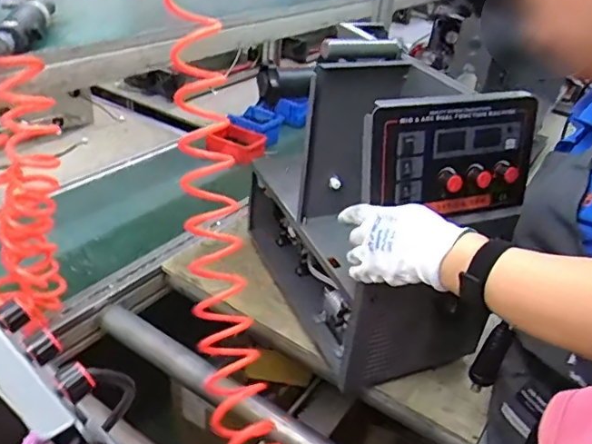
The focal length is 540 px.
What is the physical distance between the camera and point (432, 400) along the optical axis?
76.2 centimetres

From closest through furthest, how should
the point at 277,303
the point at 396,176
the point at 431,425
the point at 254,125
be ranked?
the point at 396,176 → the point at 431,425 → the point at 277,303 → the point at 254,125

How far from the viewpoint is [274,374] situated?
1260 millimetres

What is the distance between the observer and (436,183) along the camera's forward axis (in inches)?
24.88

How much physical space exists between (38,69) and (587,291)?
588mm

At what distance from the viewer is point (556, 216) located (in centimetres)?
55.5

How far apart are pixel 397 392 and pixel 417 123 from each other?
1.297ft

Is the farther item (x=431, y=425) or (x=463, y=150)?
(x=431, y=425)

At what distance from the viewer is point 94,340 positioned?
88.7 cm

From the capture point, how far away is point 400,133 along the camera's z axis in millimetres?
596

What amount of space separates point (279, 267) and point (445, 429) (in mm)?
405

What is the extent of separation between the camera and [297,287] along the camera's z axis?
93.1cm

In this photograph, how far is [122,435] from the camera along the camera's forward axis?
699 millimetres

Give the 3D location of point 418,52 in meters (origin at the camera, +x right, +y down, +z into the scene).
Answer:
(0.547, -0.761, 2.402)

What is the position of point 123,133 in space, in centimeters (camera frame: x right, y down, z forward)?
(-44.5, -22.9, 138.1)

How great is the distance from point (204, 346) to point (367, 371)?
0.287 meters

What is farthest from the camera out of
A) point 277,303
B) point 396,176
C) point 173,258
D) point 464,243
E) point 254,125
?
point 254,125

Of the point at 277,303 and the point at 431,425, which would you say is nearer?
the point at 431,425

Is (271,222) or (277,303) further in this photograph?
(271,222)

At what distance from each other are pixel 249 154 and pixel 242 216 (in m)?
0.276

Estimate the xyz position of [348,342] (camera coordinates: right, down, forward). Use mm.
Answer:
(70, 162, 719)

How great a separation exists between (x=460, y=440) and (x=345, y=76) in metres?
0.522

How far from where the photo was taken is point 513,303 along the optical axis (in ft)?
1.438
